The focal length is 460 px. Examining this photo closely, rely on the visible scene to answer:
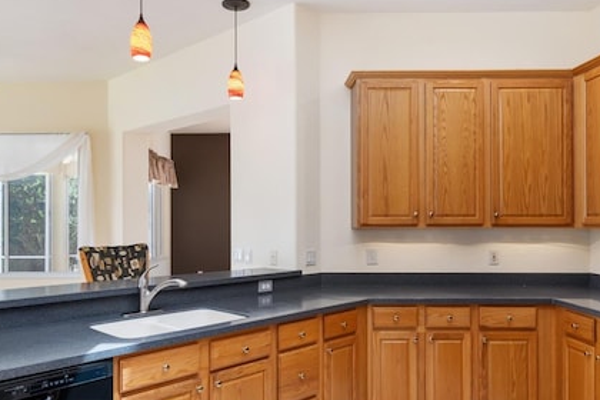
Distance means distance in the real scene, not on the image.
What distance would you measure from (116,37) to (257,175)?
176 cm

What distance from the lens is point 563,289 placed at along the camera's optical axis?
334cm

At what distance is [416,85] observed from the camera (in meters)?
3.30

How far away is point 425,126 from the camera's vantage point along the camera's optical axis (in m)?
3.28

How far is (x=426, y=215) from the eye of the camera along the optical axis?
3.25 metres

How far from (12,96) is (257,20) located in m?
3.23

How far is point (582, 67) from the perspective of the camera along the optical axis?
324 cm

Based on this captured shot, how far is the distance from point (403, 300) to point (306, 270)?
75 cm

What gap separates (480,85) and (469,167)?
58 centimetres

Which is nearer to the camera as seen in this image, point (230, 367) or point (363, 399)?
point (230, 367)

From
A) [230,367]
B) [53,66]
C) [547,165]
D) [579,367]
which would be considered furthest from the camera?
[53,66]

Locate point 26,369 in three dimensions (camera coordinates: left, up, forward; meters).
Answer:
(0.91, -0.56, 1.42)

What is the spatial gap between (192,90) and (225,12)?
88 centimetres

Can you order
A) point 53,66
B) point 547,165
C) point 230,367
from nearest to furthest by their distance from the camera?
point 230,367 → point 547,165 → point 53,66

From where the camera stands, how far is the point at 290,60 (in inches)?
133

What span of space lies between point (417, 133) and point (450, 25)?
0.98 metres

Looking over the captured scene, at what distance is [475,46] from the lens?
363 cm

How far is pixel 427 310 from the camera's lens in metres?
2.94

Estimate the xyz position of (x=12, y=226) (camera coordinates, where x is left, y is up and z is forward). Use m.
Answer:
(3.26, -0.30, 4.91)

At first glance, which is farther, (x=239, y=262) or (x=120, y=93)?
(x=120, y=93)

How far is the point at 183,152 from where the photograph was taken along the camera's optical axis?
6.87 m

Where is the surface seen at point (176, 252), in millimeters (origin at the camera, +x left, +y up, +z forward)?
(1877, -792, 6731)
